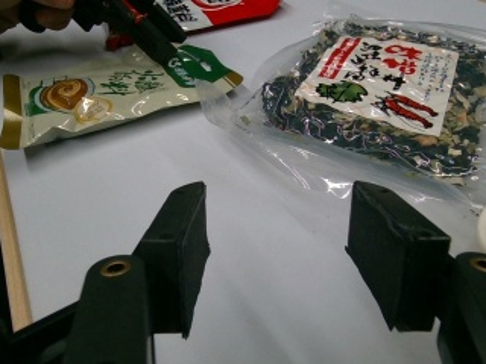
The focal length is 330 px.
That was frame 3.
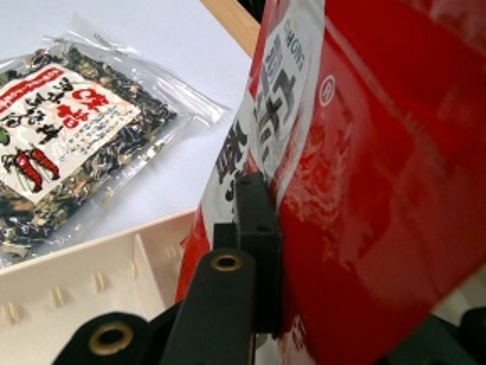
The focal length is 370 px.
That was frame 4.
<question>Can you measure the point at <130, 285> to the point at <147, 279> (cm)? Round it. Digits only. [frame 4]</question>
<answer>4</answer>
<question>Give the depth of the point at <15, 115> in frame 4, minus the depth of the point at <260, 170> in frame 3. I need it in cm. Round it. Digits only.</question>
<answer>7</answer>
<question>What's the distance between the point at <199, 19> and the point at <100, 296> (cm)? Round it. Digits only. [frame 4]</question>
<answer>35</answer>
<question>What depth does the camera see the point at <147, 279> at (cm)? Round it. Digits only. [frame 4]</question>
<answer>21</answer>
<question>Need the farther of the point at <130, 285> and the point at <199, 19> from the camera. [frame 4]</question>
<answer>point at <199, 19></answer>
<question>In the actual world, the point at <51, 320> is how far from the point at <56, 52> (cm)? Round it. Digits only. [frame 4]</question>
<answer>25</answer>
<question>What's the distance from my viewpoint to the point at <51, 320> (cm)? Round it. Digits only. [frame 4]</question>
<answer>22</answer>
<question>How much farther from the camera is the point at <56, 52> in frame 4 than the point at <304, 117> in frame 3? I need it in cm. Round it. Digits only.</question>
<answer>12</answer>
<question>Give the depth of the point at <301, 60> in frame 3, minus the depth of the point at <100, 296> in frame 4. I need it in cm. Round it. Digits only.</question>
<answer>4</answer>
